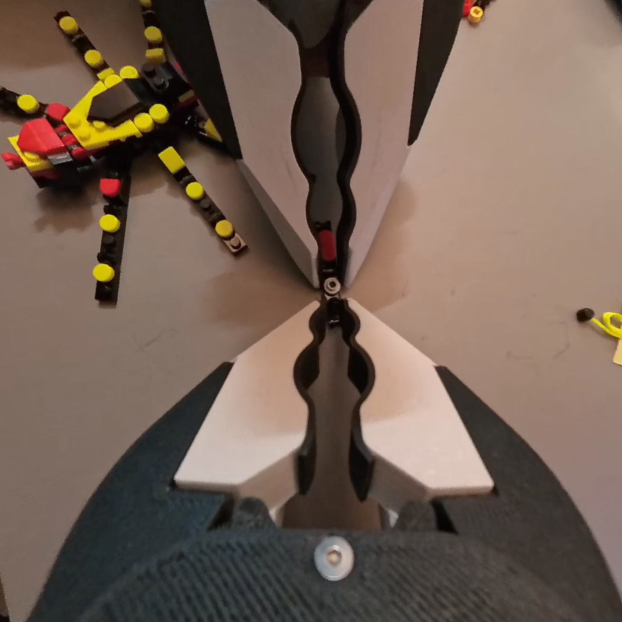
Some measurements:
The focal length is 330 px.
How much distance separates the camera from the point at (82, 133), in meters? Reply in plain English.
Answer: 0.16m or so.
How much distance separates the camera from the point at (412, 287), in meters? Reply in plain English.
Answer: 0.17m or so.
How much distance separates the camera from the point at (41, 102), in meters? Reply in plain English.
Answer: 0.18m or so.
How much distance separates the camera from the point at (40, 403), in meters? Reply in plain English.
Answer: 0.15m or so.
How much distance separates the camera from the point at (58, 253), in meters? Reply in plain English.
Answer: 0.17m or so.
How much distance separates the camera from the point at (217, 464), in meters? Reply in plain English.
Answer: 0.07m or so.
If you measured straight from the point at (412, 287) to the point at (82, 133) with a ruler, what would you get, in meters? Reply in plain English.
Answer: Around 0.17m, point to point.
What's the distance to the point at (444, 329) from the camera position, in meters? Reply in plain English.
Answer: I'd say 0.16m.
